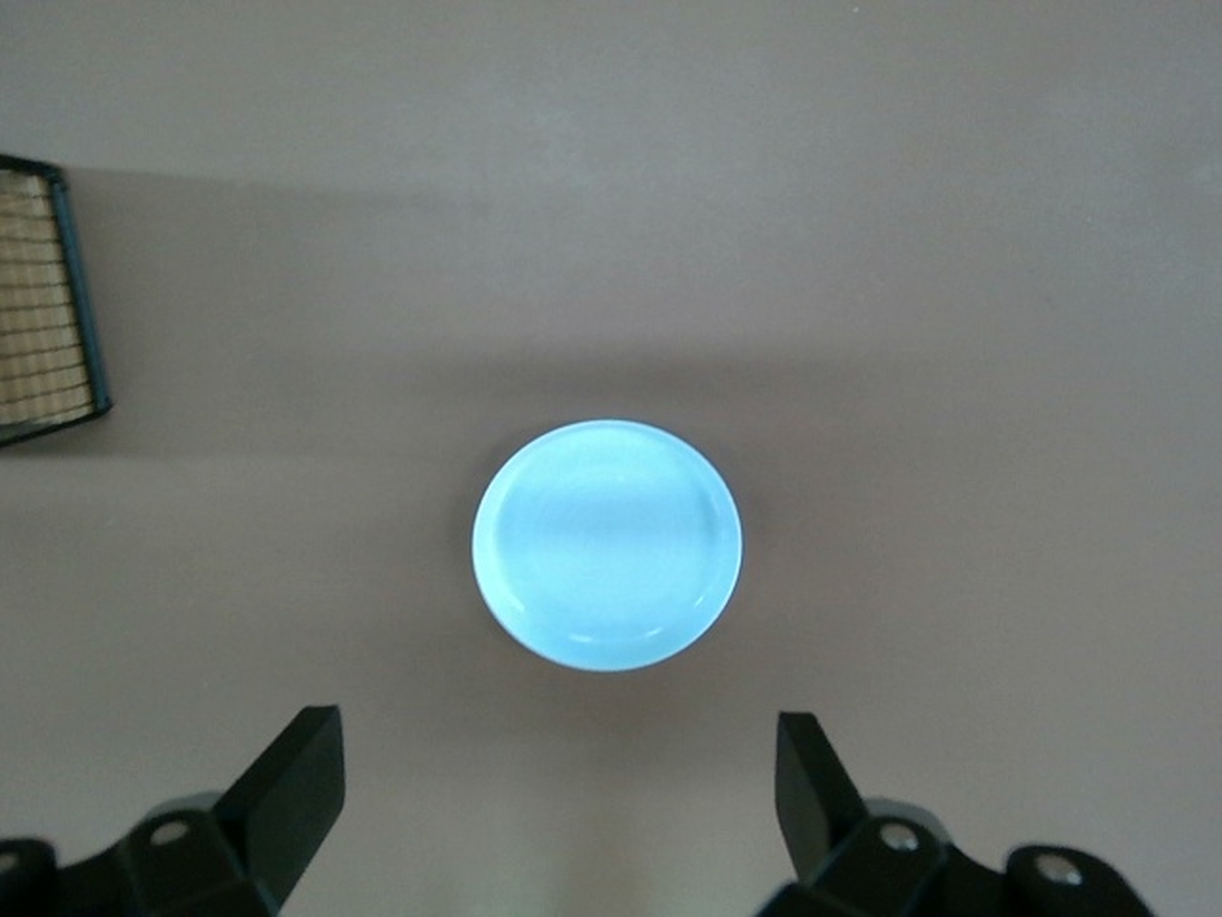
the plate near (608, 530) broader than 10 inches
No.
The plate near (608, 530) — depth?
0.521 metres.
